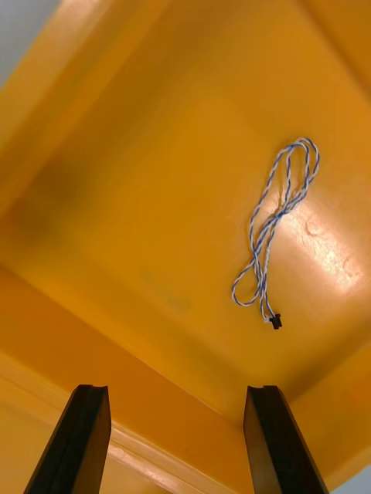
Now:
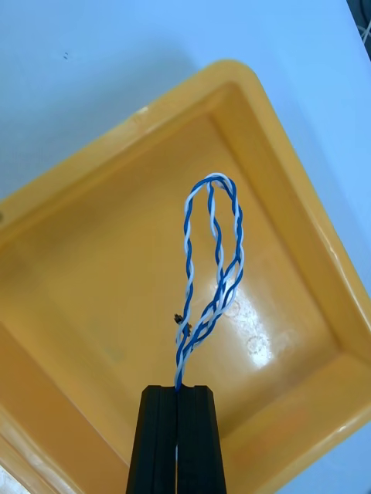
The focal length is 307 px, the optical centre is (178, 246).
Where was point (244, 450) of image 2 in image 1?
[357, 388]
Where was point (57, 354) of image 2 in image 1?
[114, 315]
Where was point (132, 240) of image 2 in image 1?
[168, 158]
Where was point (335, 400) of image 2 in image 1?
out of view
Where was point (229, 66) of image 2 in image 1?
out of view
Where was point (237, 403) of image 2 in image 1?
[339, 335]
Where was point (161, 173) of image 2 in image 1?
[187, 48]
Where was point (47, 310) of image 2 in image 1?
[88, 269]
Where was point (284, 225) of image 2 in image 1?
out of view
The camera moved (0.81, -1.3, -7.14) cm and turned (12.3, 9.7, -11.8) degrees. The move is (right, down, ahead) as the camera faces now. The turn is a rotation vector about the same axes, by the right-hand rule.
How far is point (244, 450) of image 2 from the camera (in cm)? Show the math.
Same point in image 1: (357, 388)
Lens distortion: small
Corrected for the turn = (357, 388) rotated by (-12.3, -9.7, 11.8) degrees = (272, 495)
Disparity in y = 495 - 450 = 45 px
Pixels from centre = 495 - 246 = 249 px
Depth = (focal length * move down - pixels from centre * move ahead) / disparity = (307 * (-1.3) - 249 * (-7.14)) / 45 = (-399.1 - (-1777.86)) / 45 = 1378.76 / 45 = 30.6 cm
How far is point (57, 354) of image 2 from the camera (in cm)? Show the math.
Same point in image 1: (114, 315)
Lens distortion: small
Corrected for the turn = (114, 315) rotated by (-12.3, -9.7, 11.8) degrees = (28, 372)
Disparity in x = 28 - 57 = -29 px
Pixels from centre = 28 - 178 = -150 px
Depth = (focal length * move right - pixels from centre * move ahead) / disparity = (307 * 0.81 - (-150) * (-7.14)) / (-29) = (248.67 - 1071) / (-29) = -822.33 / (-29) = 28.4 cm
